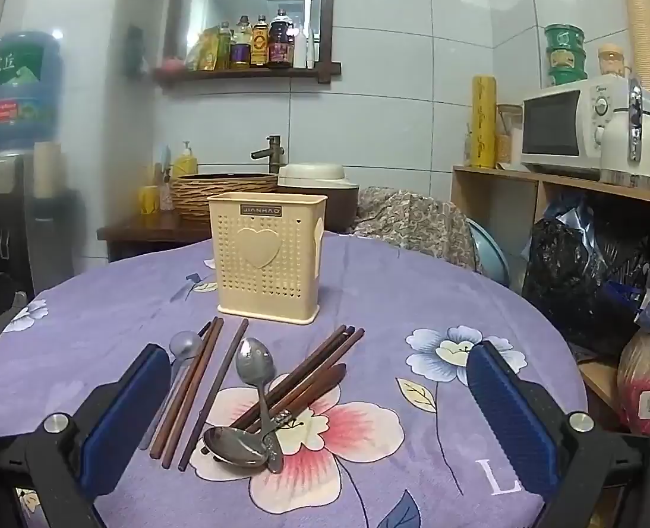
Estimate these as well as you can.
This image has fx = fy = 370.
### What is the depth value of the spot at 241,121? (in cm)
roughly 136.9cm

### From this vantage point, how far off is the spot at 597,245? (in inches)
roughly 25.4in

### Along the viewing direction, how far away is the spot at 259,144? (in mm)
roughly 1398mm

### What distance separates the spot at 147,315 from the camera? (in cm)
roughly 44.5cm

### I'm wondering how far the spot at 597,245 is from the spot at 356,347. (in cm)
roughly 63.1cm

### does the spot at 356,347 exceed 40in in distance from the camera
no

